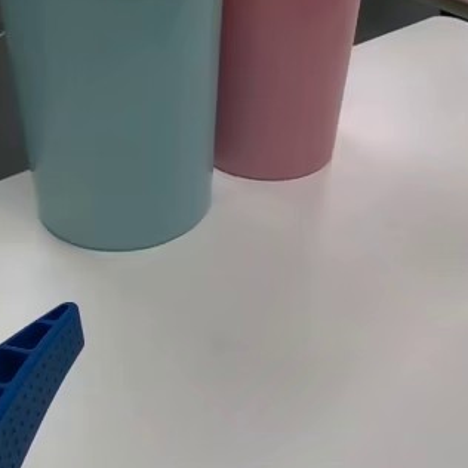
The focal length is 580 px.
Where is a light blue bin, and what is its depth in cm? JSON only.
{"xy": [116, 57], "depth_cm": 37.3}
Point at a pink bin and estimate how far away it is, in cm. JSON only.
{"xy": [292, 5], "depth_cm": 47.4}
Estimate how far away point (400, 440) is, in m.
0.348
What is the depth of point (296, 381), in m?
0.377
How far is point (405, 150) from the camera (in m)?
0.654
